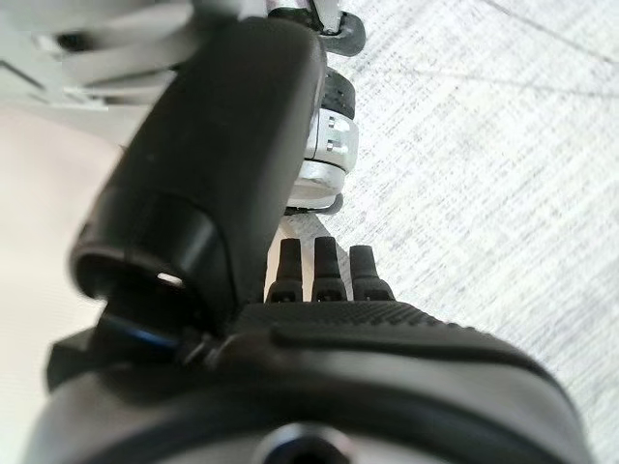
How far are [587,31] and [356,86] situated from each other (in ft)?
1.231

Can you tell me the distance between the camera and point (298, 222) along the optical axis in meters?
0.521

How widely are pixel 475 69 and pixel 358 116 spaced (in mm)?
201

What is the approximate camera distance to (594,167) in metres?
0.470

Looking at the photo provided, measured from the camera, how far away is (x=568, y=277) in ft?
1.590

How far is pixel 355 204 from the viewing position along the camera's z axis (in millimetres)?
533

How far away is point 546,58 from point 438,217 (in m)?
0.307

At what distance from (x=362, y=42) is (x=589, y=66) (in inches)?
14.50

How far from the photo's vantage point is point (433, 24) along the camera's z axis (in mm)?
492

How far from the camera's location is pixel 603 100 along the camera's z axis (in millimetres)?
462

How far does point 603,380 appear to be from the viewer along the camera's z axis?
1.600 ft

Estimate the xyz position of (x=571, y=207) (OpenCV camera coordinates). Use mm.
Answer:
(470, -39, 478)

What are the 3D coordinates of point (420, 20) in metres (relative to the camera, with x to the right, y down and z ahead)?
(0.228, -0.356, 0.495)

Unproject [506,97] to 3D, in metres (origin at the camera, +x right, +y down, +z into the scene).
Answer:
(0.366, -0.222, 0.484)

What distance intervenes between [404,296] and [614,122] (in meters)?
0.440

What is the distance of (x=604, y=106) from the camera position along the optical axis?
0.462 meters

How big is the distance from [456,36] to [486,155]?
205 millimetres

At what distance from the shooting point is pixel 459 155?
0.501 meters
